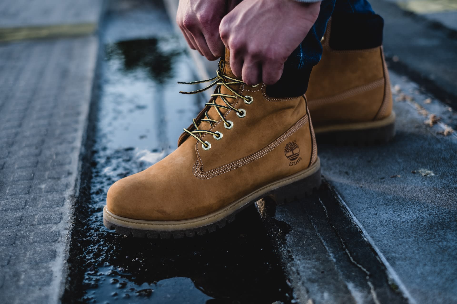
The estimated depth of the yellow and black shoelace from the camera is 31.1 inches.
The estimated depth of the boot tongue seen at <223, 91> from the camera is 31.5 inches.
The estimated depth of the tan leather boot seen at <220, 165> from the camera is 31.1 inches.
